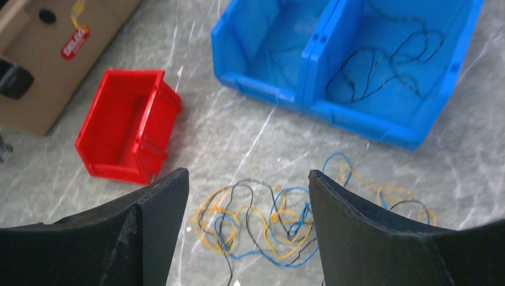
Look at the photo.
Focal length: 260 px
Distance from the end of the fingers to the small red bin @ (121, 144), please. In centimeters, please. Return JSON.

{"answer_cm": 40.8}

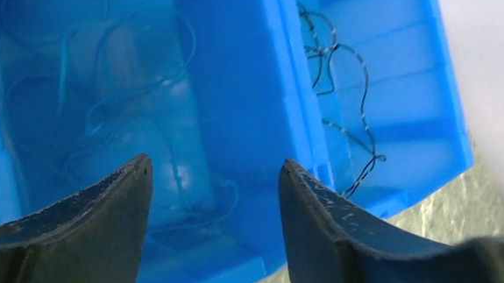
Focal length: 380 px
Distance from the end of the fingers to the blue bin @ (127, 35), please. In centimeters, please. Return JSON.

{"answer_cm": 16.1}

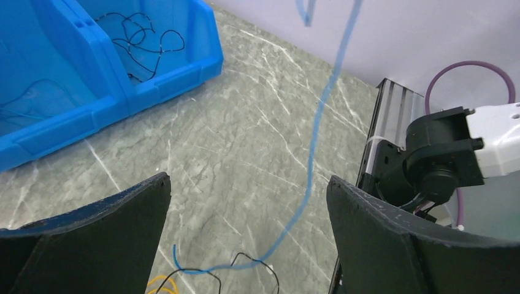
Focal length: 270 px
Distance from the end of the fingers to the blue bin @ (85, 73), please. In centimeters, please. Return JSON.

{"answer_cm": 31.3}

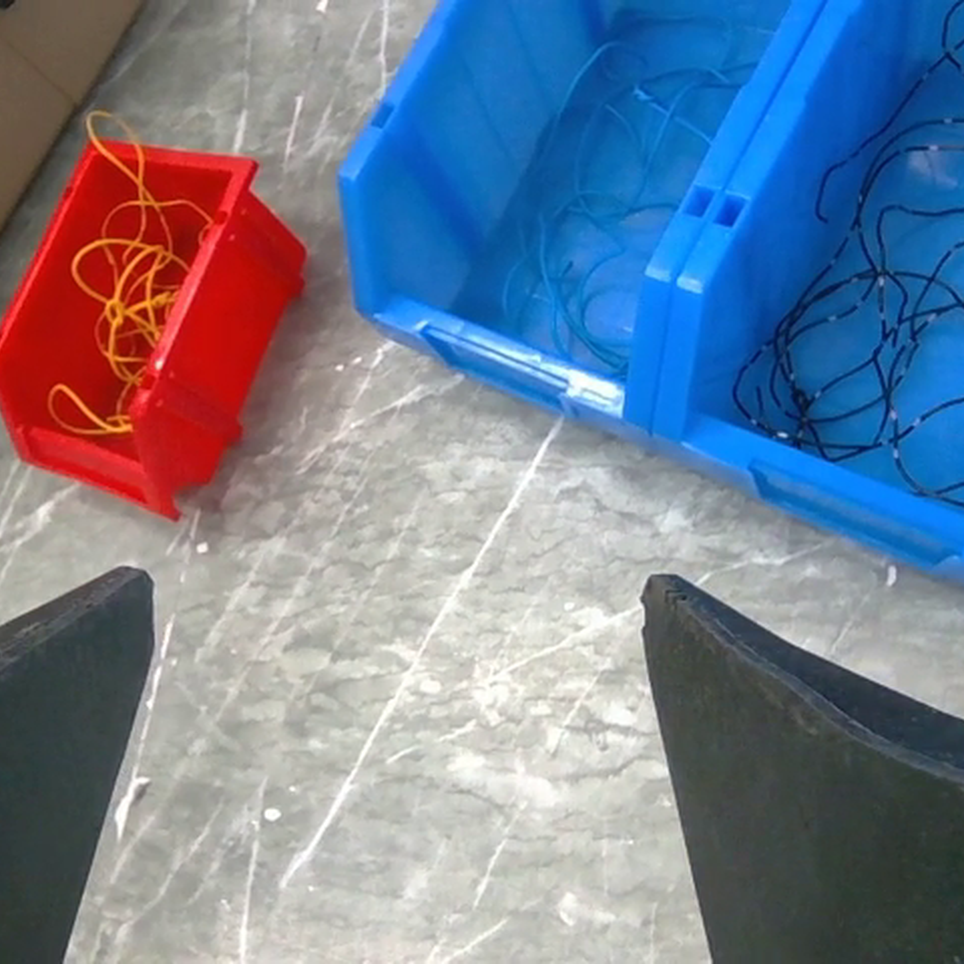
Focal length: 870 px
Distance from the end of the fingers to the small red bin @ (244, 252), please. In centimeters, please. Return JSON.

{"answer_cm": 33.2}

